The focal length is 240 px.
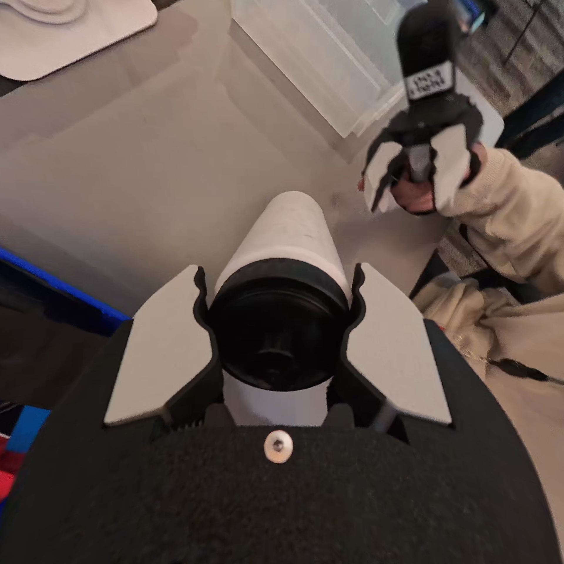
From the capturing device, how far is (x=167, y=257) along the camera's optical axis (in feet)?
0.98

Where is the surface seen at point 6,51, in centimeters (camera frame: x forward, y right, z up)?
(28.1, -32.7, 27.4)

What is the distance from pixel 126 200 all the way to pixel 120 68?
0.19 meters

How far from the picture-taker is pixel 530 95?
1.85 m

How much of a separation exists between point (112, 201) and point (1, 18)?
252mm

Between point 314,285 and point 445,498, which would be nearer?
point 445,498

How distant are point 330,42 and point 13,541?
1.502ft

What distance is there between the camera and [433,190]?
0.21 m

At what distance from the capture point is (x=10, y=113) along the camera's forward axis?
275mm

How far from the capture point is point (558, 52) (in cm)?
208.0

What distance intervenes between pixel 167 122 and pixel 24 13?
0.19m

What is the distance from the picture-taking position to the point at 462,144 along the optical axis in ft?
0.70

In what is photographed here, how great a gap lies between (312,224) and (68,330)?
0.783 ft

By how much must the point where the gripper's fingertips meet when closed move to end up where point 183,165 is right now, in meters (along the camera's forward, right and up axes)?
(0.180, -0.133, 0.149)

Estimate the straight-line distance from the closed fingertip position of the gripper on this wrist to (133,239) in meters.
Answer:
0.24

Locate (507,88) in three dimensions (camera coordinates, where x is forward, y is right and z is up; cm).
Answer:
(178.3, 170.1, 145.7)

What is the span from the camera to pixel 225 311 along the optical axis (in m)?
0.10

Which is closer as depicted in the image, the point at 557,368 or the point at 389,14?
the point at 557,368

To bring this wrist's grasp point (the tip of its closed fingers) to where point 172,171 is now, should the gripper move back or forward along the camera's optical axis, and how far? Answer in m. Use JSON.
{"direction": "forward", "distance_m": 0.175}

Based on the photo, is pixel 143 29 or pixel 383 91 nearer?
pixel 143 29

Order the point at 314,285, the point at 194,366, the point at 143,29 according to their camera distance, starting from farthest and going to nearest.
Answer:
1. the point at 143,29
2. the point at 314,285
3. the point at 194,366

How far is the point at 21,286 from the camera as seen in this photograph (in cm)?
22.2

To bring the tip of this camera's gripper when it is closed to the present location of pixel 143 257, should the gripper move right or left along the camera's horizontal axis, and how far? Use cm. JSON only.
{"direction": "left", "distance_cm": 17.0}

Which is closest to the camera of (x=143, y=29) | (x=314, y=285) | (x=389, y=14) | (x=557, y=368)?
(x=314, y=285)

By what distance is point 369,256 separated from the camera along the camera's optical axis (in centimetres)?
38.6

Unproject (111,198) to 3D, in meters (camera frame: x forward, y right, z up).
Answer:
(0.291, -0.209, 0.102)

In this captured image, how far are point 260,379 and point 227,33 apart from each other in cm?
52.3
